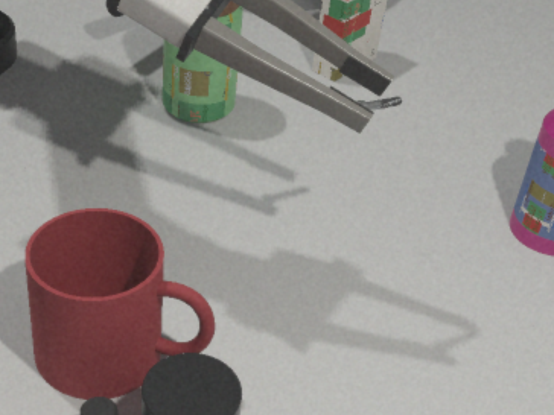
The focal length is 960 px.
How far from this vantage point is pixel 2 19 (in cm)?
89.5

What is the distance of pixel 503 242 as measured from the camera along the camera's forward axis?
0.766 meters

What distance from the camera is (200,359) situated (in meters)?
0.559

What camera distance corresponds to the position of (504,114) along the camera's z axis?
2.984 feet

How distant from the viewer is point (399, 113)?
35.25 inches

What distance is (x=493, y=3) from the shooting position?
1084mm

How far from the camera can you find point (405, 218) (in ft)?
2.550

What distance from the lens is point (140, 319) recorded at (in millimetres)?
576

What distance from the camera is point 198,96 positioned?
0.828m
